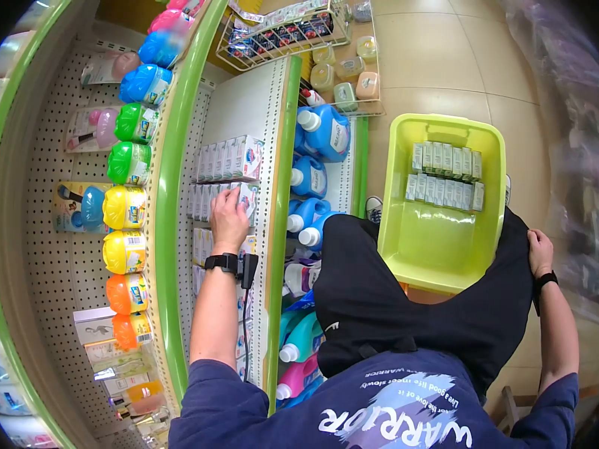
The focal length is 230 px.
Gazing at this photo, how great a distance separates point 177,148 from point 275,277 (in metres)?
0.36

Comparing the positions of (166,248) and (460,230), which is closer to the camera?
(166,248)

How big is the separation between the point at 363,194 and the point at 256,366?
695 mm

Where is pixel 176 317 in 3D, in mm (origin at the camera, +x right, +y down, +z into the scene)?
(-185, 138, 290)

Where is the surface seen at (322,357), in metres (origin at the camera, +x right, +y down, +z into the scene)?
(0.045, 0.256, 0.391)

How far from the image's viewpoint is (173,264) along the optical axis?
11.28 inches

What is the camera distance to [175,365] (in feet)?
0.98

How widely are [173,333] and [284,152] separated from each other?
44.3cm

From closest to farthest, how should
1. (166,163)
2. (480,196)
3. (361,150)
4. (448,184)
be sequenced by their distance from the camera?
1. (166,163)
2. (480,196)
3. (448,184)
4. (361,150)

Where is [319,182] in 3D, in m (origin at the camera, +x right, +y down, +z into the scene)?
(0.071, -0.151, 0.810)

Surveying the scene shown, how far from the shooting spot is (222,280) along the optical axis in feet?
1.24

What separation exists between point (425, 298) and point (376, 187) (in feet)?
1.72

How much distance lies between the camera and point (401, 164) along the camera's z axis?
777 mm

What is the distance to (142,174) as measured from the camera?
0.917 feet

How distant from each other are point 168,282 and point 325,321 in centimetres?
31.2

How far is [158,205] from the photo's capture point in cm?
27.6

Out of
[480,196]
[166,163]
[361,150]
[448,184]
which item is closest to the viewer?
[166,163]

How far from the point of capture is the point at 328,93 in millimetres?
837

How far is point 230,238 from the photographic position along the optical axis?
41.5 cm

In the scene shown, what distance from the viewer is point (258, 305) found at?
0.54m

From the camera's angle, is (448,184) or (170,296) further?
(448,184)

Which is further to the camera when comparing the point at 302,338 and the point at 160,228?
the point at 302,338

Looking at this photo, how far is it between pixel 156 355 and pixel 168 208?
277 millimetres
